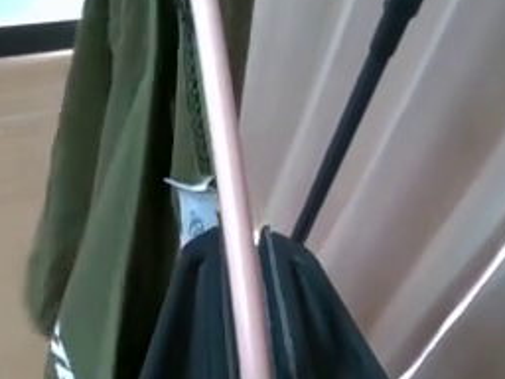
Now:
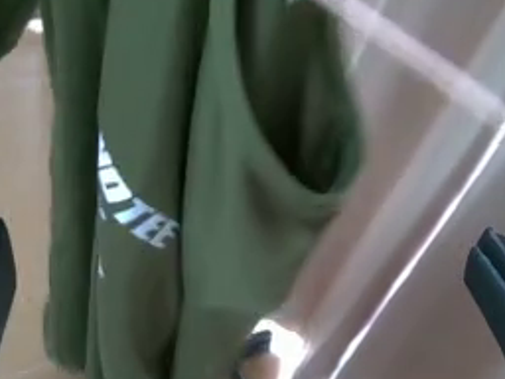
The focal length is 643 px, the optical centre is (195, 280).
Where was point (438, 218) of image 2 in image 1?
[492, 258]
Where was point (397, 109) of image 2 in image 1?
[450, 147]
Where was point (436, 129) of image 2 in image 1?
[492, 168]
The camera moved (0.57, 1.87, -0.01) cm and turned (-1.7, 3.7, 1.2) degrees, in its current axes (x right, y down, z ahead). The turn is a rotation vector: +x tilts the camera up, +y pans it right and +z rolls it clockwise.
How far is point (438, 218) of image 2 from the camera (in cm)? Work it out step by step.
Same point in image 1: (492, 258)
Lens distortion: small
With the camera's turn undone = (492, 258) rotated by (1.7, -3.7, -1.2) degrees = (443, 234)
Disparity in y = 234 - 218 = 16 px
Pixels from centre = 234 - 280 = -46 px
Depth = (focal length × move down - pixels from centre × move ahead) / disparity = (643 × 1.87 - (-46) × (-0.01)) / 16 = (1202.41 - 0.46) / 16 = 1201.95 / 16 = 75.1 cm
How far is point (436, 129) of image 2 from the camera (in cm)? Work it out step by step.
Same point in image 1: (492, 168)
Lens distortion: small
With the camera's turn undone = (492, 168) rotated by (1.7, -3.7, -1.2) degrees = (442, 146)
Disparity in y = 146 - 129 = 17 px
Pixels from centre = 146 - 280 = -134 px
Depth = (focal length × move down - pixels from centre × move ahead) / disparity = (643 × 1.87 - (-134) × (-0.01)) / 17 = (1202.41 - 1.34) / 17 = 1201.07 / 17 = 70.7 cm
